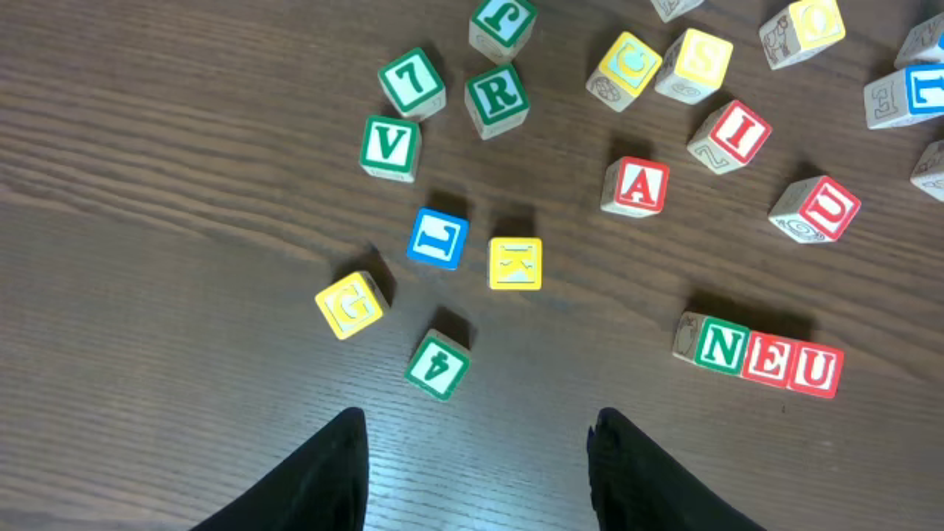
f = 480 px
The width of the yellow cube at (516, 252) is 3.0 cm.
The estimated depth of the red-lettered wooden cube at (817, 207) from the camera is 28.7 cm.
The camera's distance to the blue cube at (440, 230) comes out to 27.8 cm.
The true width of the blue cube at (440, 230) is 3.0 cm.
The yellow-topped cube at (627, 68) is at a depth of 28.2 cm.
